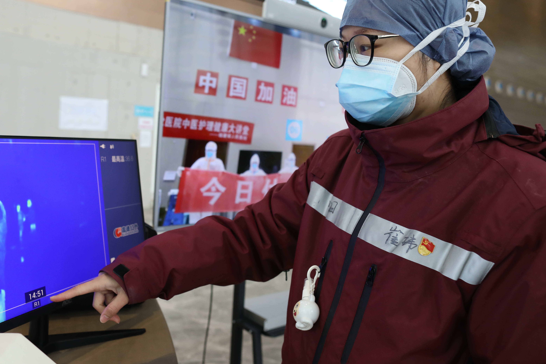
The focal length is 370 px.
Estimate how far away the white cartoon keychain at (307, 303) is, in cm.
79.1
